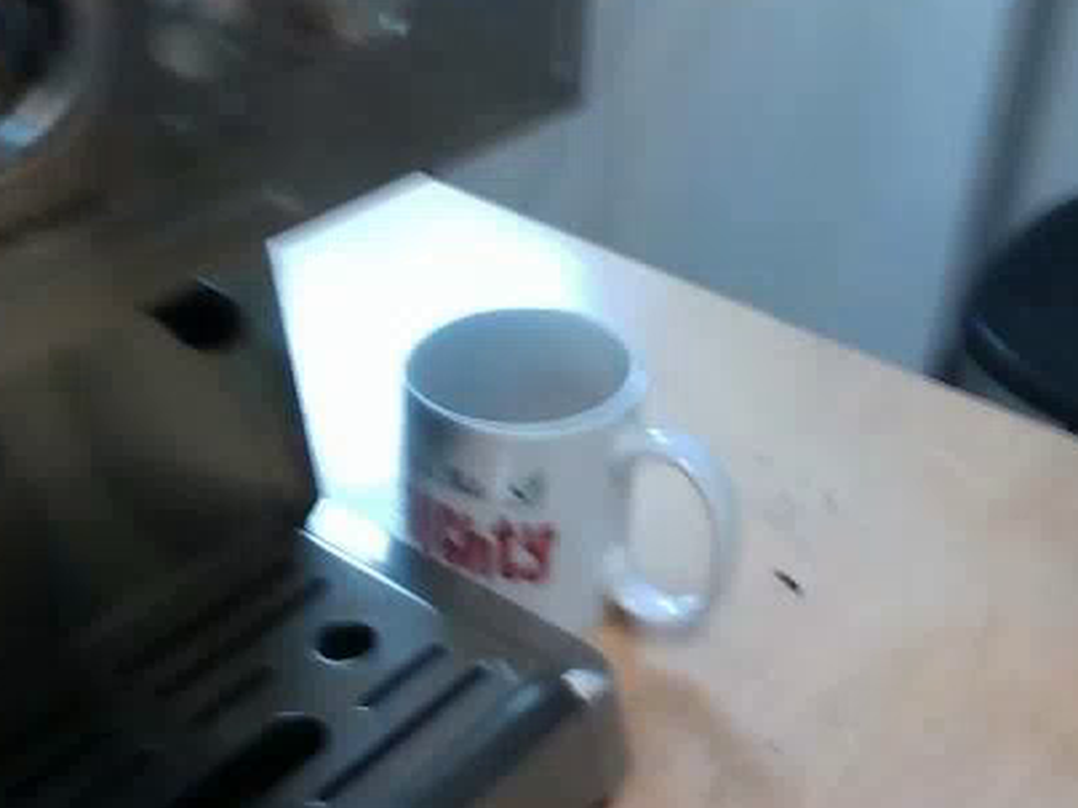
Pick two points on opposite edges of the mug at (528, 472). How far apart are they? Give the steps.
Real size ≈ 10.4 cm
Opposite edges: (404, 472), (724, 472)
Size in the image = 724 − 404 = 320 px
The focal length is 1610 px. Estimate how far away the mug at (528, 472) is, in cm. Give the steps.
Distance from the camera = focal length × real size / size in the image = 1610 × 10.4 / 320 = 52.3 cm
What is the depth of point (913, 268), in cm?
140.1
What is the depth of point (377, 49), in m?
0.31
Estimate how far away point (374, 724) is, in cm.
44.4
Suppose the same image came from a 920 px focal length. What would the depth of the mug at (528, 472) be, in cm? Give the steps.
Distance from the camera = focal length × real size / size in the image = 920 × 10.4 / 320 = 29.9 cm
